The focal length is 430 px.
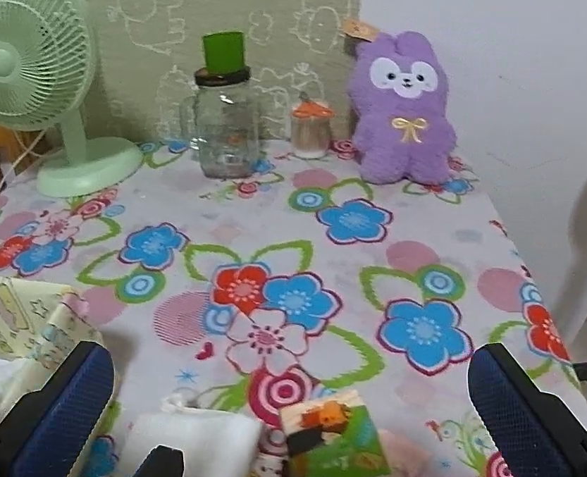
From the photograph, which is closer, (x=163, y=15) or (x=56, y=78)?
(x=56, y=78)

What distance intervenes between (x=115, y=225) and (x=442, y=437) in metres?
0.407

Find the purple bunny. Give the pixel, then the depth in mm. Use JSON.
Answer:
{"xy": [401, 110], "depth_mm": 517}

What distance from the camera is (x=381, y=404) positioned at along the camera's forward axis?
0.285 m

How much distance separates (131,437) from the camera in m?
0.238

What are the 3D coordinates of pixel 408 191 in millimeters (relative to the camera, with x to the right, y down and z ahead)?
(143, -57, 527)

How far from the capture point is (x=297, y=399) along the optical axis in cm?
29.2

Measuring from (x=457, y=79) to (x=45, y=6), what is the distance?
22.69 inches

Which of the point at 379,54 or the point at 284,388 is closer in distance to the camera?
the point at 284,388

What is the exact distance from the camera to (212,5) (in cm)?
56.4

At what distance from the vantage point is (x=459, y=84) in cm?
60.8

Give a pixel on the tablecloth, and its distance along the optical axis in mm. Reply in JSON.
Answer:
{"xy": [350, 261], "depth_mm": 418}

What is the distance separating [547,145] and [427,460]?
614 mm

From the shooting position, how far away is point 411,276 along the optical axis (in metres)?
0.396

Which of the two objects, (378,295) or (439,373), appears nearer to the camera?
(439,373)

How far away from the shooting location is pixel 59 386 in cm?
8.4

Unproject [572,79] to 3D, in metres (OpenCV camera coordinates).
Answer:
(0.463, -0.258, 0.576)

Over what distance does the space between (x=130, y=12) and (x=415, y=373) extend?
62.4cm

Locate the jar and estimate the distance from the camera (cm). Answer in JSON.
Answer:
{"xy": [227, 131], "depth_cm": 52.6}

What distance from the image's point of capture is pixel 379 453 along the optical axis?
0.716ft
